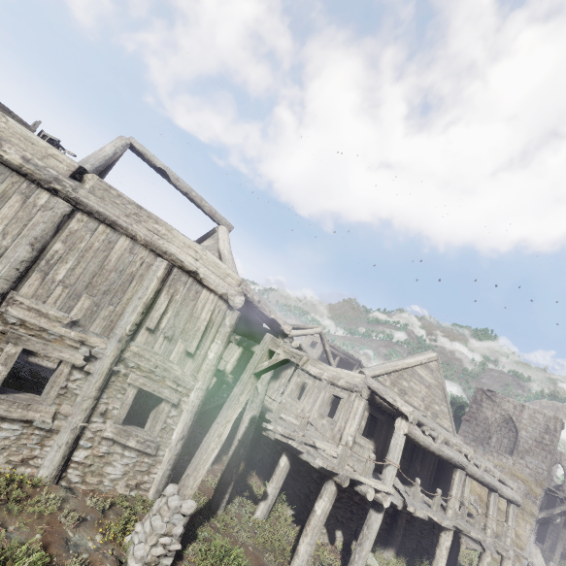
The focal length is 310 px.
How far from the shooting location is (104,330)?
7.07 metres

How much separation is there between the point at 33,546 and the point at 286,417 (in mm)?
9574

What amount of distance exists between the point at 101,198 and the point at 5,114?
224 centimetres

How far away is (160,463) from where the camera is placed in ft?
25.7

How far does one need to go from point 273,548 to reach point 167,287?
309 inches

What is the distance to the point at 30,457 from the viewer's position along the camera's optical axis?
6.25 m

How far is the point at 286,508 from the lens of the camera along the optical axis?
11.2m

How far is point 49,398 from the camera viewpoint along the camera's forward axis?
6.40 meters

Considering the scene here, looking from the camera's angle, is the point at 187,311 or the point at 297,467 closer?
the point at 187,311

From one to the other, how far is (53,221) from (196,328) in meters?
3.91

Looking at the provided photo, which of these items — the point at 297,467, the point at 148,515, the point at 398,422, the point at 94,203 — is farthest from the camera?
the point at 297,467

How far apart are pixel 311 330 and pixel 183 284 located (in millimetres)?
16077

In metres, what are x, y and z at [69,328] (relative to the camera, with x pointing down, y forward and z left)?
(0.98, 6.64, 4.53)

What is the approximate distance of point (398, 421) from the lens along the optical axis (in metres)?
11.0

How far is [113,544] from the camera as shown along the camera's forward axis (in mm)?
5806

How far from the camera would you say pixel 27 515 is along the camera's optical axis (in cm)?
546

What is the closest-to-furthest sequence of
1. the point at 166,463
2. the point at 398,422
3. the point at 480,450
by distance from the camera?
1. the point at 166,463
2. the point at 398,422
3. the point at 480,450

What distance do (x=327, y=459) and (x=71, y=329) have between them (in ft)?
27.7

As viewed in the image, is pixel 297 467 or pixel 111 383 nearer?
pixel 111 383

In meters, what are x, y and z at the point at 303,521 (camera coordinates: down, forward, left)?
(8.51, 11.11, -0.73)

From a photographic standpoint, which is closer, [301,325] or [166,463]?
[166,463]

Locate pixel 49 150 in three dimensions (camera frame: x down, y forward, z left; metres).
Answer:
(-2.70, 6.39, 4.79)

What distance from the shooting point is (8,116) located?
19.7 ft
